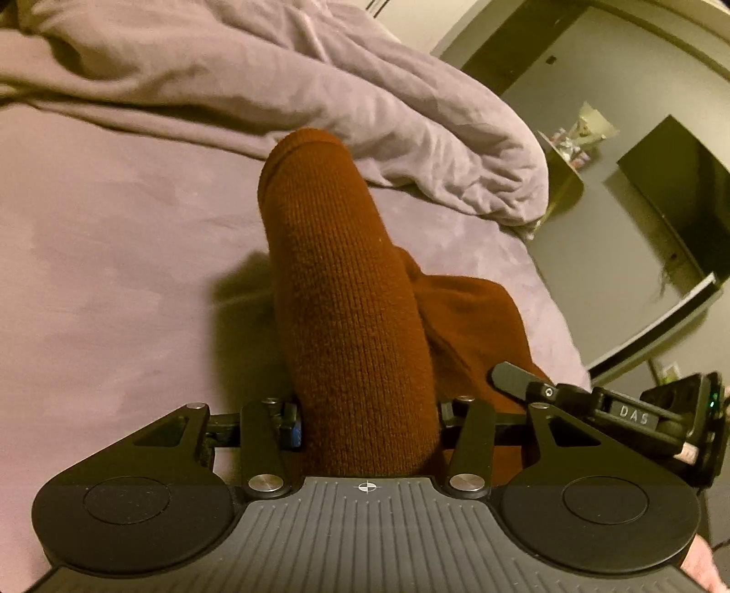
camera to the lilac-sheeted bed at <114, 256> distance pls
Estimated at 21 cm.
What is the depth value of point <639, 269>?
The camera is 141 cm from point <639, 269>.
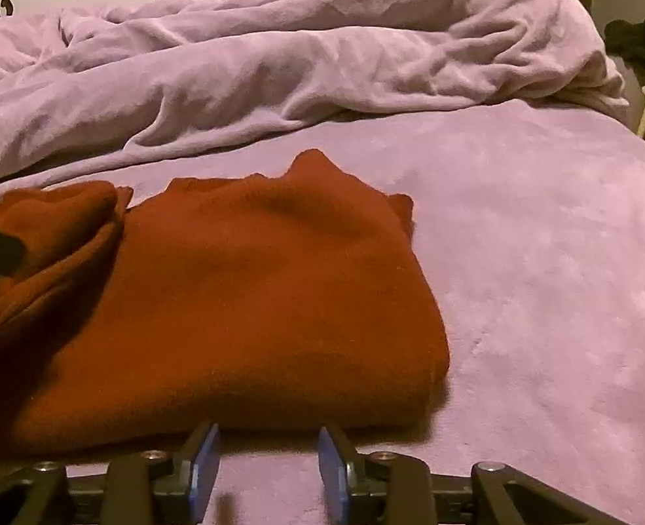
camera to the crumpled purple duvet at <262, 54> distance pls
Estimated at 52 cm.
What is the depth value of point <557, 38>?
The camera is 54 cm from point <557, 38>.
